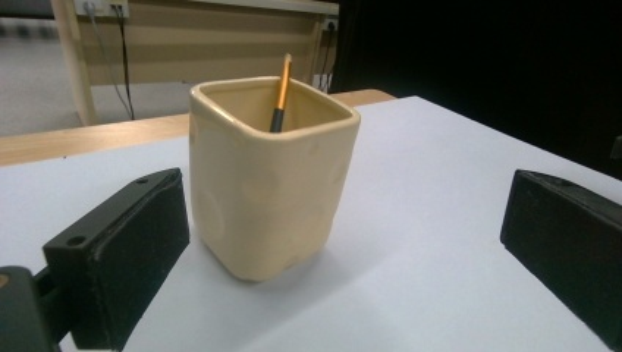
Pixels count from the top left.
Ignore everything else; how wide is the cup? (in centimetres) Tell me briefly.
Measured across, the cup comes to 10 centimetres.
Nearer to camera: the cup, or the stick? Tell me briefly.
For the cup versus the stick, closer to the camera is the cup.
